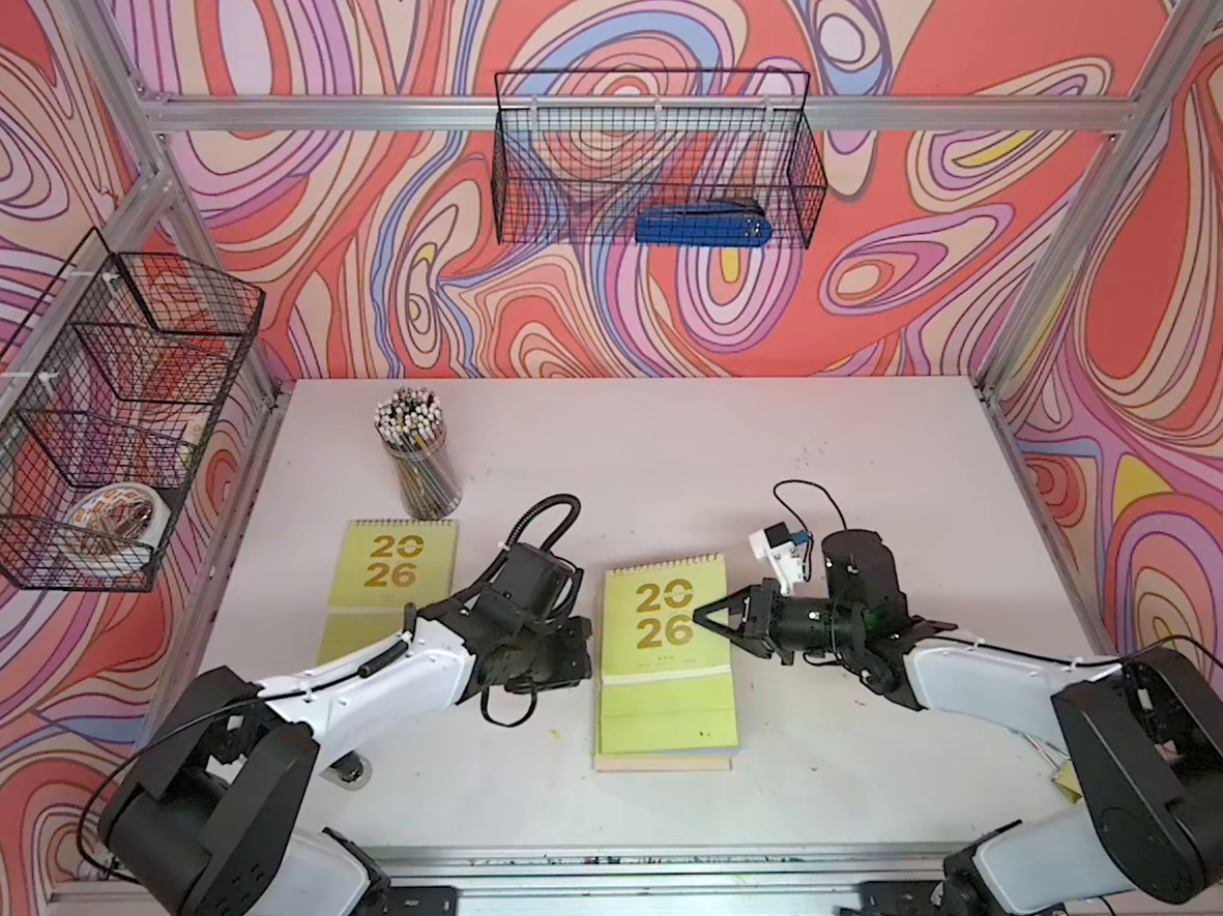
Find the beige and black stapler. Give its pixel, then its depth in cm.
(350, 769), 81.4 cm
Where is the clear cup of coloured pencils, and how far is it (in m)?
(410, 425), 0.928 m
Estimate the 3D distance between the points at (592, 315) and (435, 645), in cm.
69.2
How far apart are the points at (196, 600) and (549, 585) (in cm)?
59.8
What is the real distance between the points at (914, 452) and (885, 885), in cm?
60.8
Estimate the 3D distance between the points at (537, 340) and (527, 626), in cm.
57.9
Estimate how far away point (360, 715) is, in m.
0.50
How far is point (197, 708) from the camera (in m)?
0.46
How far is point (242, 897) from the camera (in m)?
0.44
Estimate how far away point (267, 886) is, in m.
0.47
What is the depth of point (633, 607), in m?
0.90
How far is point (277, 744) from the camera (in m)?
0.44
